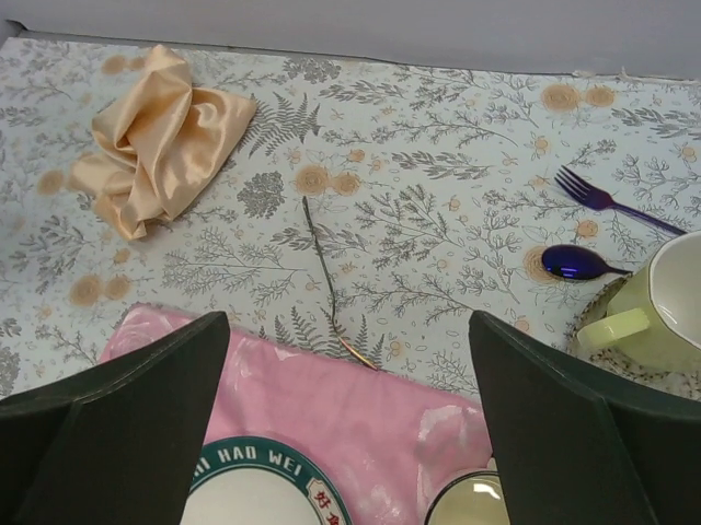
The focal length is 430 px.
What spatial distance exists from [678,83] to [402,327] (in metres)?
0.40

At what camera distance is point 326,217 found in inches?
18.50

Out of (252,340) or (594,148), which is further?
(594,148)

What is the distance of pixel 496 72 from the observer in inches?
19.83

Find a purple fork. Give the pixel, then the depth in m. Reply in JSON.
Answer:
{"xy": [602, 199], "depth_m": 0.421}

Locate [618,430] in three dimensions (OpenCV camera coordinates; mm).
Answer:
(42, 25, 66)

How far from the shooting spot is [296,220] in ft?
1.56

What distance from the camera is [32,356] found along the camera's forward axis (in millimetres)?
470

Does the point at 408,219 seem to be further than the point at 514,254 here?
Yes

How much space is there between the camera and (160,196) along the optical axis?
0.47 meters

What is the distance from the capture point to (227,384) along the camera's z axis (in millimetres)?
403

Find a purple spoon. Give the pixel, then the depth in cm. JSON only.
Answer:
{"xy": [575, 263], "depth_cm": 40.0}

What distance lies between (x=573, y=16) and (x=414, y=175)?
0.742 ft

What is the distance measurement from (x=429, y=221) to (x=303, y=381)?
0.20 m

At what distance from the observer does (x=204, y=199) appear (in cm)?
50.7

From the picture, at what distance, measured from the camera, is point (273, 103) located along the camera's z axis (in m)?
0.55

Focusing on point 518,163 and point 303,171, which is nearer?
point 518,163

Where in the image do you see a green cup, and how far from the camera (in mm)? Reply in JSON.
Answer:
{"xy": [657, 317], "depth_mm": 265}

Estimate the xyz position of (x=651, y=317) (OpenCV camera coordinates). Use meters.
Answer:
(0.192, 0.032, 0.272)

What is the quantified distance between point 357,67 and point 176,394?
524 mm
